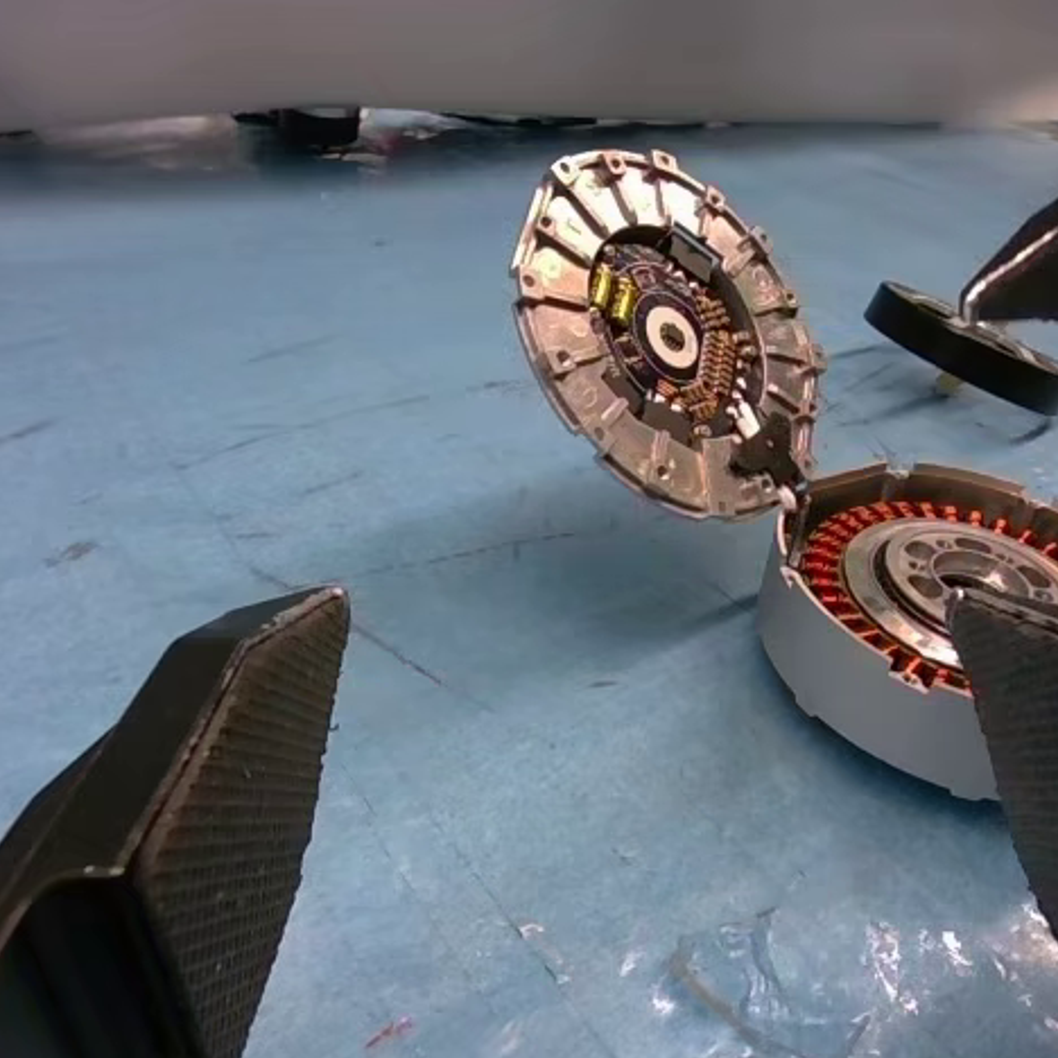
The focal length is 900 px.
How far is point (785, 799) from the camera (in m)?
0.182
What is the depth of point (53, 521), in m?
0.229
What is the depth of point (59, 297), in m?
0.345
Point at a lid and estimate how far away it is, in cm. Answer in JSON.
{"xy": [672, 351], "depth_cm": 21.0}
